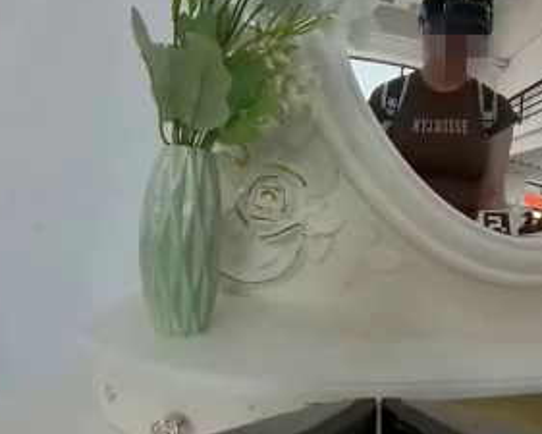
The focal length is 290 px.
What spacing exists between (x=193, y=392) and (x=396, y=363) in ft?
0.44

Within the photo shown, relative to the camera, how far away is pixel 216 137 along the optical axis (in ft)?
0.62

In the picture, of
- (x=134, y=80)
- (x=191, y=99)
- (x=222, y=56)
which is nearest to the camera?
(x=222, y=56)

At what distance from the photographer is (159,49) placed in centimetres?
16.5

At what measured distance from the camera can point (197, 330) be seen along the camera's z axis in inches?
7.93

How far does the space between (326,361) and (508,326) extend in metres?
0.21

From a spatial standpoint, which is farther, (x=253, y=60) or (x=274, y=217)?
(x=274, y=217)

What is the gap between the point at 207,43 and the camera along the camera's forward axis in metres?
0.15

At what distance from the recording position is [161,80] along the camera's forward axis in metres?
0.17

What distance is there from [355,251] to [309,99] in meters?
0.14

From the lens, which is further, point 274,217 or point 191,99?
point 274,217

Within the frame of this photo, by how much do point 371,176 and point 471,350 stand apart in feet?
0.56

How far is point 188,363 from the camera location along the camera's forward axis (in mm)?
169

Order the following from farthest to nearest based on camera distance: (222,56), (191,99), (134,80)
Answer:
(134,80) → (191,99) → (222,56)

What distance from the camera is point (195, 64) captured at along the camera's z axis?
0.16 m

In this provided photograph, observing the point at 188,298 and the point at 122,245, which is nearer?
the point at 188,298

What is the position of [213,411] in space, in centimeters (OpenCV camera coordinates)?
(-4.4, 12.2, 17.0)

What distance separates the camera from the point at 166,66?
16.7cm

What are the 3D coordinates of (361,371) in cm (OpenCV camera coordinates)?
(5.2, 9.7, 16.1)

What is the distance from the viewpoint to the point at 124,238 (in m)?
0.38

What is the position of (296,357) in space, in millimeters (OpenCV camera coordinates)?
(13, 92, 180)

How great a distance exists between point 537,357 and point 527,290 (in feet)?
0.30

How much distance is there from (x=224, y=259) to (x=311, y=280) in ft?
0.28
